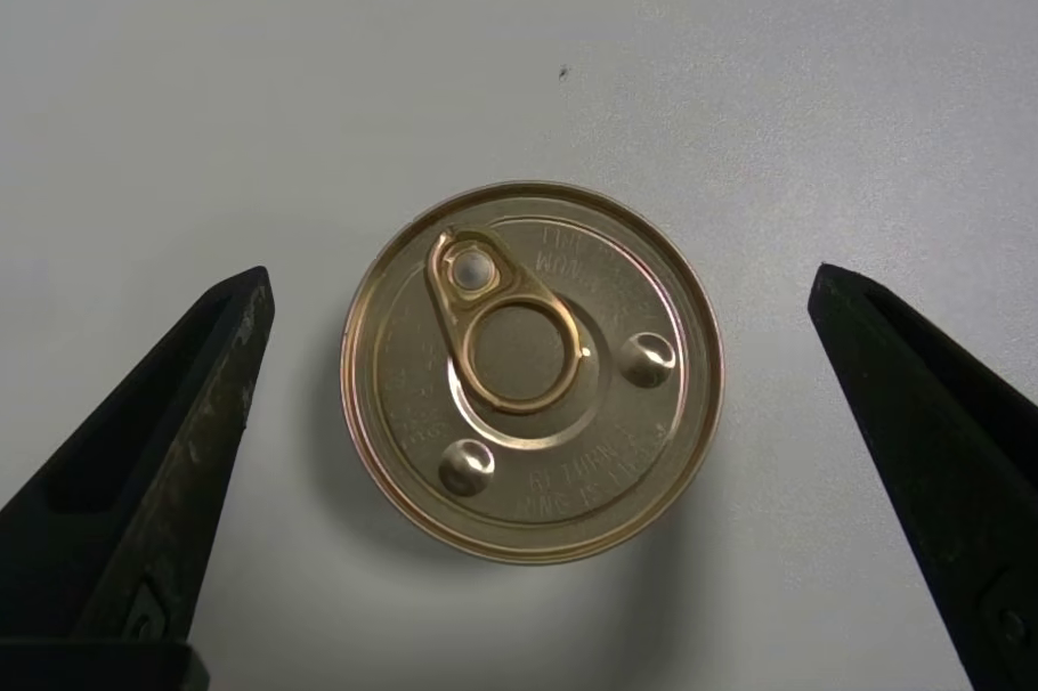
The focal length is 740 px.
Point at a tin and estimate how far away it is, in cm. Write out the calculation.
Position in the image: (534, 359)
Edge pixels: (341, 372), (723, 372)
Size in the image = 723 - 341 = 382 px
Physical size ≈ 6.7 cm
Depth = focal length · physical size / size in the image = 740 · 6.7 / 382 = 13.0 cm
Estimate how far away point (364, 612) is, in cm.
15.7
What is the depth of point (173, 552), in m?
0.082
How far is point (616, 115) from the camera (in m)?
0.171
